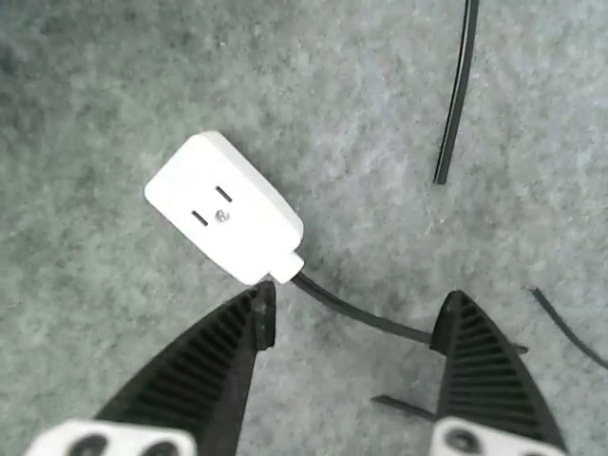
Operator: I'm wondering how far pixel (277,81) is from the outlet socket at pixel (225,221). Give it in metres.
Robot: 0.056 meters
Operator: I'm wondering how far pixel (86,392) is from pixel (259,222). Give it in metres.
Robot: 0.100 meters
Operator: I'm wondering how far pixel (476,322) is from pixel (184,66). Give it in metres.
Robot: 0.126 meters
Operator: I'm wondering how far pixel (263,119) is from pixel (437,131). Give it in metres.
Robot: 0.071 meters
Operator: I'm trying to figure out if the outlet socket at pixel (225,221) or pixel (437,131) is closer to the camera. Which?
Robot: the outlet socket at pixel (225,221)
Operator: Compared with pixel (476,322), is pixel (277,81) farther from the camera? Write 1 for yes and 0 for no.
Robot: 1
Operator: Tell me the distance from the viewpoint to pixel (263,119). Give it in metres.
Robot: 0.160 meters
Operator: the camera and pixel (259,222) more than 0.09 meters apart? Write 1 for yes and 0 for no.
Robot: 1
